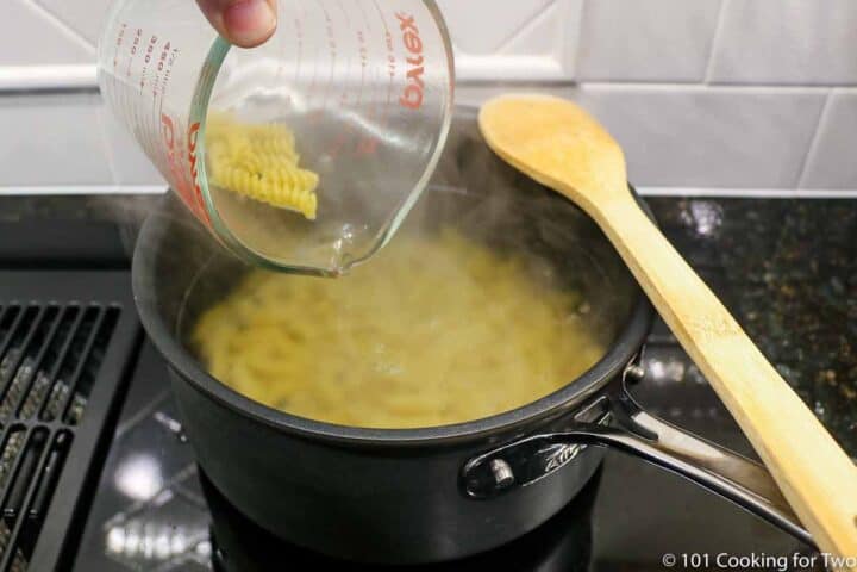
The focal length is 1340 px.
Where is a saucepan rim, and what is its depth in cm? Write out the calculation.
Location: (370, 434)
Edge pixels: (152, 341), (620, 373)
Apparent span = sqrt((620 - 152)^2 + (373 - 341)^2) = 469 px
Actual span: about 17.8 cm
Distance from the camera = focal length * actual span / apparent span = 1340 * 17.8 / 469 = 50.9 cm
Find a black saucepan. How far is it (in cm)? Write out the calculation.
Location: (429, 462)
Edge pixels: (176, 381), (767, 472)
Apparent span = sqrt((767 - 176)^2 + (472 - 381)^2) = 598 px
Actual span: about 23.8 cm
Distance from the camera = focal length * actual span / apparent span = 1340 * 23.8 / 598 = 53.3 cm
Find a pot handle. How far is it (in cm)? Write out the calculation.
Location: (635, 441)
Edge pixels: (473, 458), (770, 474)
Apparent span = sqrt((770 - 473)^2 + (474 - 458)^2) = 297 px
Actual span: about 11.4 cm
Distance from the camera = focal length * actual span / apparent span = 1340 * 11.4 / 297 = 51.4 cm
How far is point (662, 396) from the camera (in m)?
0.645
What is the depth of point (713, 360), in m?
0.521
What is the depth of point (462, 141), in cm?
67.6
